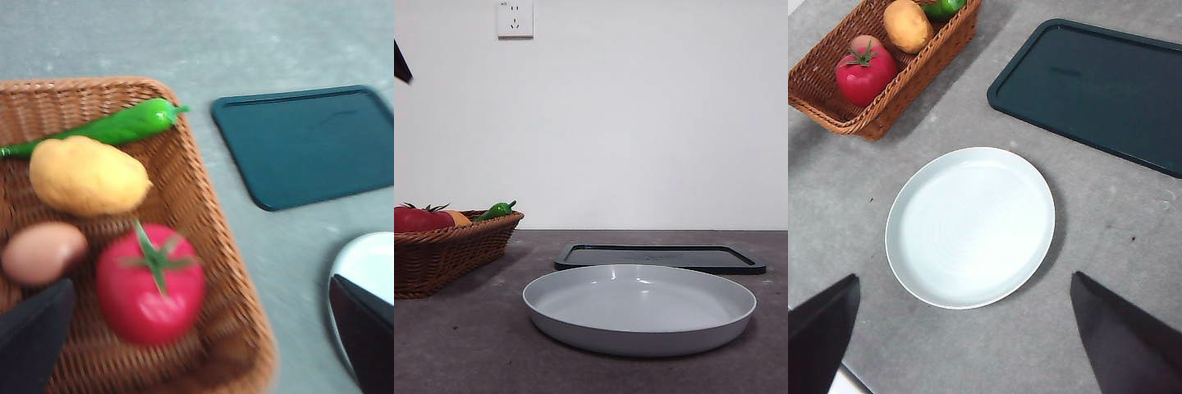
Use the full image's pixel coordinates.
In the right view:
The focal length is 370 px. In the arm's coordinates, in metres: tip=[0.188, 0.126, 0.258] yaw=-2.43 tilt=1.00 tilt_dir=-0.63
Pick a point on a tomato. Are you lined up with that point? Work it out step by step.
Tomato: pixel (865, 71)
Where the gripper would land, going straight down: (1056, 382)
Gap right in the picture ~ -0.185 m
Gap up in the picture ~ 0.352 m
Picture right, in the arm's axes = (cos(yaw), sin(yaw)) = (cos(-2.43), sin(-2.43)) = (-0.757, -0.653)
Picture up, in the arm's axes = (-sin(yaw), cos(yaw)) = (0.653, -0.757)
Move = gap right * picture right + gap up * picture up = -0.185 * (-0.757, -0.653) + 0.352 * (0.653, -0.757) = (0.370, -0.146) m
New position = tip + move = (0.188, 0.126) + (0.370, -0.146) = (0.558, -0.020) m
Distance to move = sqrt(0.370**2 + (-0.146)**2) = 0.398 m
Lined up (within 0.02 m)? 0.398 >= 0.02, so no
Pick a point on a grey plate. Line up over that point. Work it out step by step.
Grey plate: pixel (972, 226)
Where the gripper would land, going straight down: (1056, 382)
Gap right in the picture ~ -0.067 m
Gap up in the picture ~ 0.150 m
Picture right, in the arm's axes = (cos(yaw), sin(yaw)) = (cos(-2.43), sin(-2.43)) = (-0.757, -0.653)
Picture up, in the arm's axes = (-sin(yaw), cos(yaw)) = (0.653, -0.757)
Move = gap right * picture right + gap up * picture up = -0.067 * (-0.757, -0.653) + 0.150 * (0.653, -0.757) = (0.149, -0.070) m
New position = tip + move = (0.188, 0.126) + (0.149, -0.070) = (0.337, 0.056) m
Distance to move = sqrt(0.149**2 + (-0.070)**2) = 0.165 m
Lined up before moving (within 0.02 m)? 0.165 >= 0.02, so no
